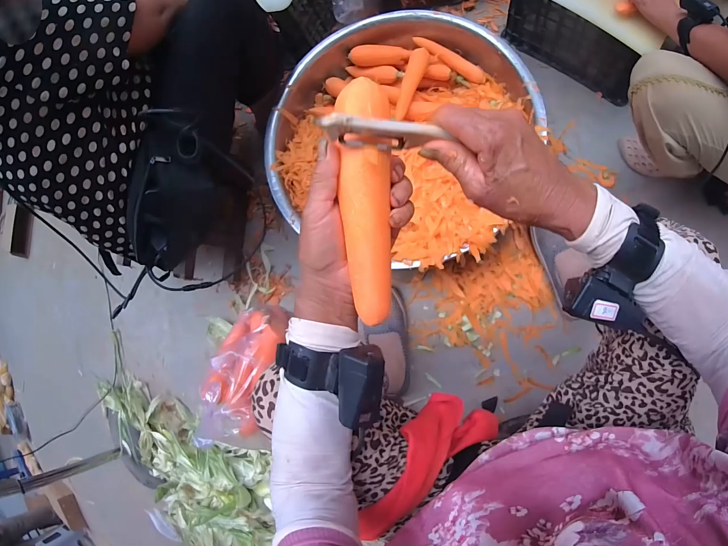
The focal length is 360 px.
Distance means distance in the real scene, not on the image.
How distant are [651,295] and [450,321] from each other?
1.695 ft

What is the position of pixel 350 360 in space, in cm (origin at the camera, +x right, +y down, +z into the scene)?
(-1.1, 6.6, 26.3)

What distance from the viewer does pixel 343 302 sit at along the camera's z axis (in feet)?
0.966

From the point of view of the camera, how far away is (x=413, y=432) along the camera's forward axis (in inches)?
14.76

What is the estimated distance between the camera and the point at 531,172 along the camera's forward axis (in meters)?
0.212

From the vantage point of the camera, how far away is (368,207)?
25.6cm

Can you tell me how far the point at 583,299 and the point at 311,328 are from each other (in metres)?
0.213

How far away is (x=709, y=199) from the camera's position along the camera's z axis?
0.560 metres

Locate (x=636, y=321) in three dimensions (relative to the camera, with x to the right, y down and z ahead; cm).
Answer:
(21.5, 4.4, 22.2)

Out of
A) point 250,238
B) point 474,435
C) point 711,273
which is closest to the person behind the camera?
point 711,273

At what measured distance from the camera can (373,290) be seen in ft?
0.879

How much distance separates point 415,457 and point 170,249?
0.510m

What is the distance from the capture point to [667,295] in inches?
7.83

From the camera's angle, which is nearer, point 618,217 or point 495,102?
point 618,217

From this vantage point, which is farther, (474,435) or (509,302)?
(509,302)

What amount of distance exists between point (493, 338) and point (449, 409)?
0.953 ft

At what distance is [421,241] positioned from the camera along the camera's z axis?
0.590m

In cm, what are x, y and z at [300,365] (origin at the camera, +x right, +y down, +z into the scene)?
(-5.4, 7.6, 28.5)

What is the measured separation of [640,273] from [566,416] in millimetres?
266

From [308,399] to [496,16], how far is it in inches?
37.58

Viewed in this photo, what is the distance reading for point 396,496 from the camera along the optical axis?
1.108 feet

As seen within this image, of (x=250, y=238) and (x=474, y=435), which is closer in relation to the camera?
(x=474, y=435)

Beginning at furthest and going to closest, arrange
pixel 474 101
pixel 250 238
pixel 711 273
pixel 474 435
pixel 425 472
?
pixel 250 238, pixel 474 101, pixel 474 435, pixel 425 472, pixel 711 273
